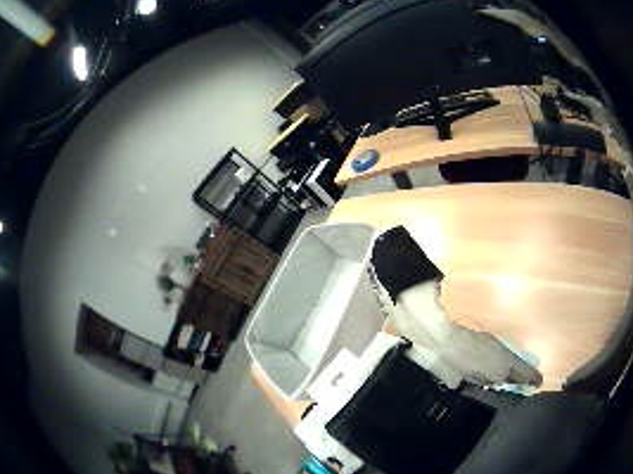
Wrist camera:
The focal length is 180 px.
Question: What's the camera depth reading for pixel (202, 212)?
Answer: Roughly 7.4 ft.

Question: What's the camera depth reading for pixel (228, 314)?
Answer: Roughly 7.1 ft.

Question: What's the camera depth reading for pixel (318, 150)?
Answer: Roughly 8.1 ft.

